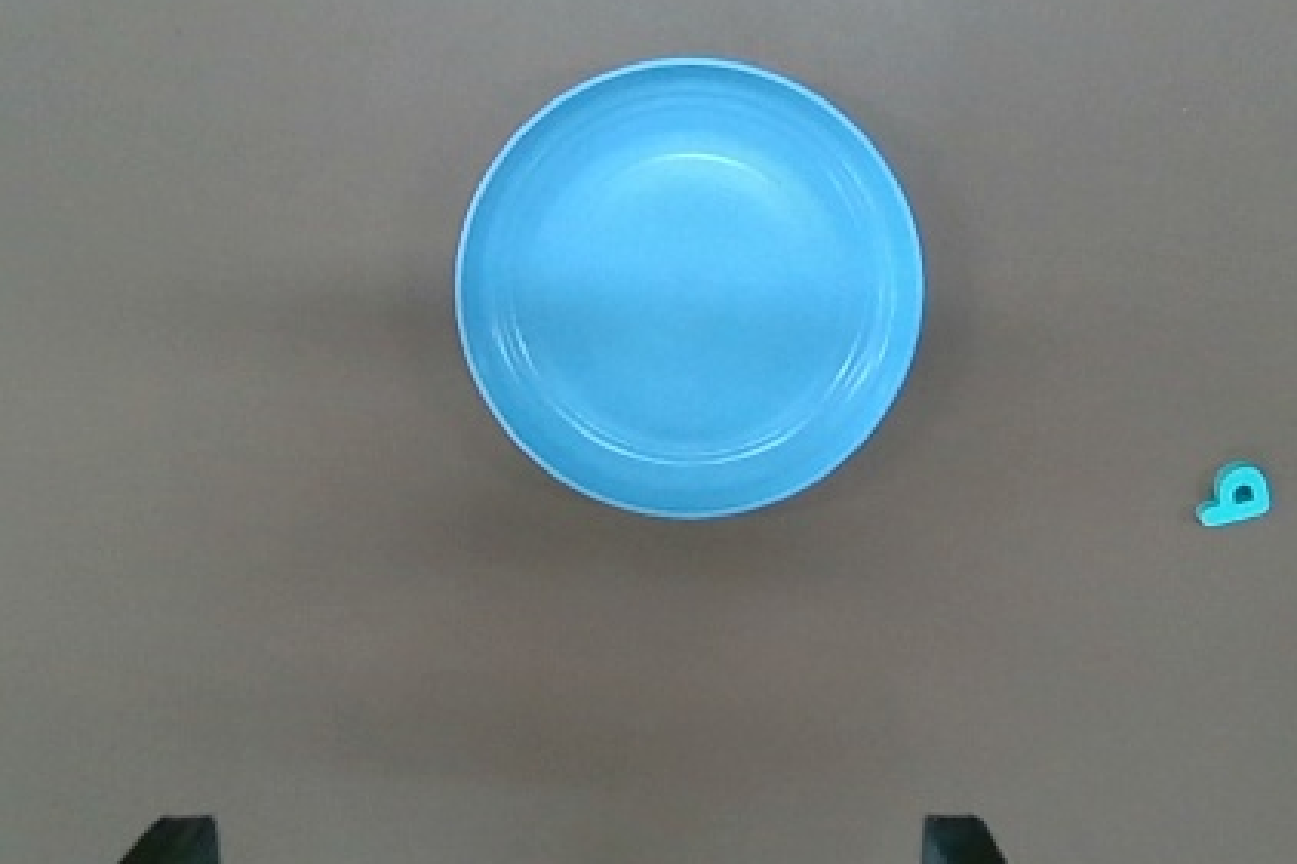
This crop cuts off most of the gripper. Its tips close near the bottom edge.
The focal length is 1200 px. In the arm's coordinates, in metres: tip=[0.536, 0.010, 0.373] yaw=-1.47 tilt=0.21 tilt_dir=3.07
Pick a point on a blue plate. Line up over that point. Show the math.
Blue plate: at (689, 284)
Going straight down, the gripper lands at: (654, 284)
Gap right in the picture ≈ 0.016 m
Gap up in the picture ≈ 0.000 m
Picture right, in the arm's axes = (cos(yaw), sin(yaw)) = (cos(-1.47), sin(-1.47)) = (0.101, -0.995)
Picture up, in the arm's axes = (-sin(yaw), cos(yaw)) = (0.995, 0.101)
Move = gap right × picture right + gap up × picture up = 0.016 × (0.101, -0.995) + 0.000 × (0.995, 0.101) = (0.002, -0.016) m
Goal = tip + move = (0.536, 0.010) + (0.002, -0.016) = (0.538, -0.006) m
Distance to move = √(0.002² + (-0.016)²) = 0.016 m
Already lined up (within 0.02 m)? 0.016 < 0.02, so yes
